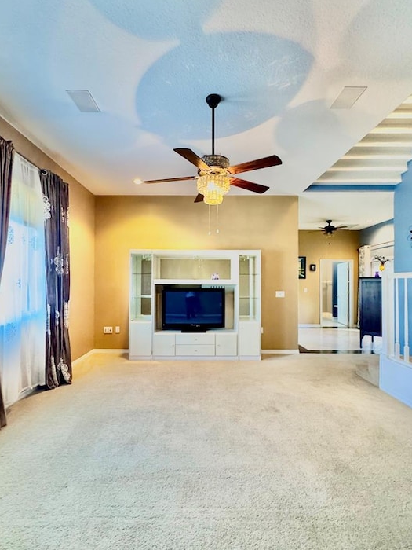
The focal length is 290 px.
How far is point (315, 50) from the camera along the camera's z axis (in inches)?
79.0

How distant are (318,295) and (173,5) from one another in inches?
347

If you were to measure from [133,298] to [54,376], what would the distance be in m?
1.85

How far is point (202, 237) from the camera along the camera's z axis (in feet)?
17.8

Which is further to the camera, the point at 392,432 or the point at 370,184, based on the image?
the point at 370,184

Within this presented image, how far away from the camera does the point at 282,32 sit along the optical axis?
1.88 metres

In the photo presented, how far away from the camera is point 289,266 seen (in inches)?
215

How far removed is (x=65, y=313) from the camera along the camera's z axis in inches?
151

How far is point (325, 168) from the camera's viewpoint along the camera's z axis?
4110 mm

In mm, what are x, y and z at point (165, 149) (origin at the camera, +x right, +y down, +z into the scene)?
(-501, -1523, 3521)

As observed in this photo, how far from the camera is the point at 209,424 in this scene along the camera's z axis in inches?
101

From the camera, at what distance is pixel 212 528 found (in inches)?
57.4

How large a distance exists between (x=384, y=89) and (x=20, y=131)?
3565 mm

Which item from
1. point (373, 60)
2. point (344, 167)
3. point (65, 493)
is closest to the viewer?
point (65, 493)

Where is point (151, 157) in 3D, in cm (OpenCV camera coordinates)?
(-71, -151, 373)

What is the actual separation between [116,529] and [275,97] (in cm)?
322

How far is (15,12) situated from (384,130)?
4319mm

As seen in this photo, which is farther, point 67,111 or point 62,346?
point 62,346

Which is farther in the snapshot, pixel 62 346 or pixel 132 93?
pixel 62 346

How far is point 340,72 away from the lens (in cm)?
221

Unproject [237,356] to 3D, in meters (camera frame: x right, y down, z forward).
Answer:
(0.54, 1.40, 4.89)

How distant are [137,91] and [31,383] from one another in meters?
3.28

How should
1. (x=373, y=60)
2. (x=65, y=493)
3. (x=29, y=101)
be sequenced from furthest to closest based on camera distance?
(x=29, y=101)
(x=373, y=60)
(x=65, y=493)
